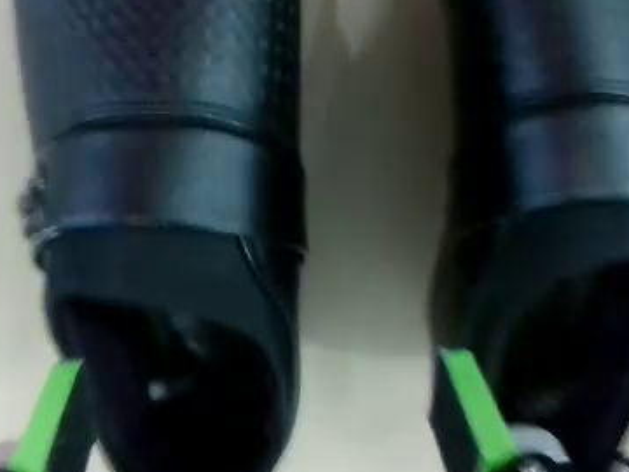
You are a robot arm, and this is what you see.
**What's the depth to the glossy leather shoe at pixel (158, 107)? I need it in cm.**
13.8 centimeters

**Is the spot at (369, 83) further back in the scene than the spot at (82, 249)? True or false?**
True

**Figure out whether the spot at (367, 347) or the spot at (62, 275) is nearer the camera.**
The spot at (62, 275)

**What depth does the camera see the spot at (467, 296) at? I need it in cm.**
16.4 centimeters

